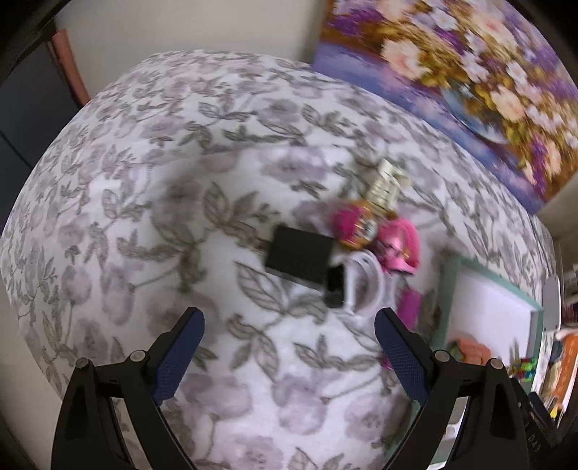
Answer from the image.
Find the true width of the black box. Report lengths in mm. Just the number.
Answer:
50
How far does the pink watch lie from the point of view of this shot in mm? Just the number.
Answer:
164
